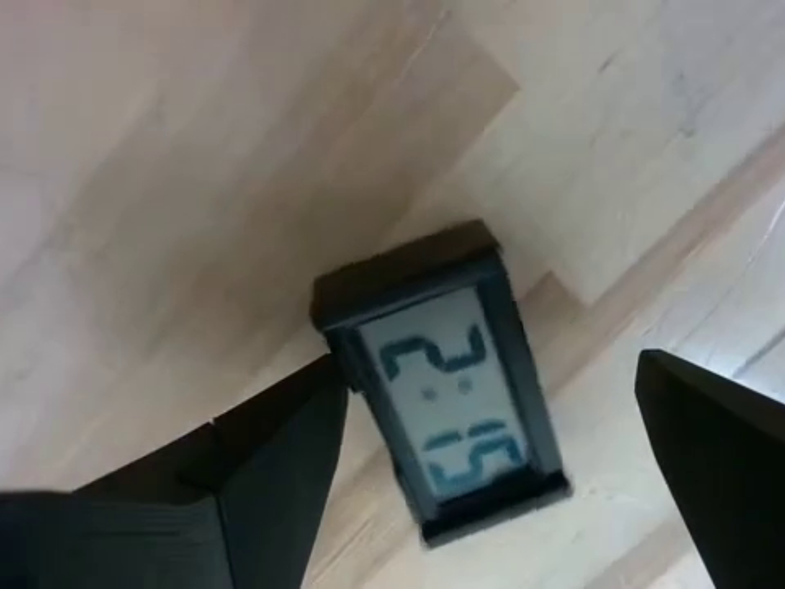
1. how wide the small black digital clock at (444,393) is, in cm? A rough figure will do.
3 centimetres
